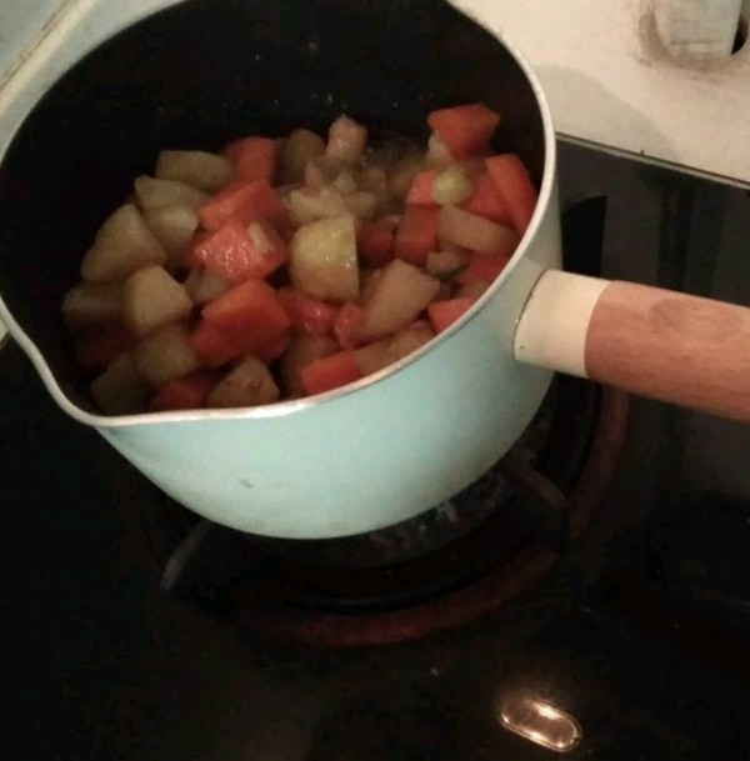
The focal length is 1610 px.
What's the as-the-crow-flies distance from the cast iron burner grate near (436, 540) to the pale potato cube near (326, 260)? About 0.104 m.
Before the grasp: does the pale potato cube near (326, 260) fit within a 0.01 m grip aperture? No.
